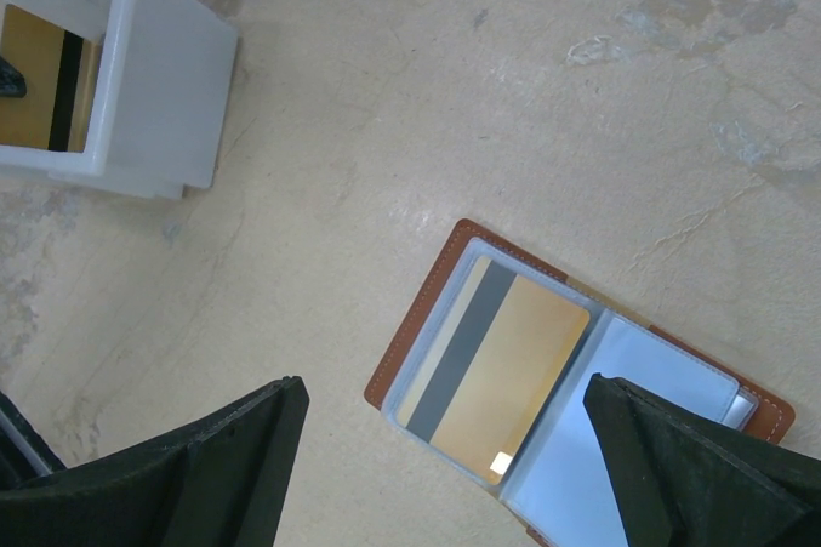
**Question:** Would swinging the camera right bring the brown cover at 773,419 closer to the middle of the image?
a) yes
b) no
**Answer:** a

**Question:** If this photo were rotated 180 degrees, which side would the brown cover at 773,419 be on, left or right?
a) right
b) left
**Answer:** b

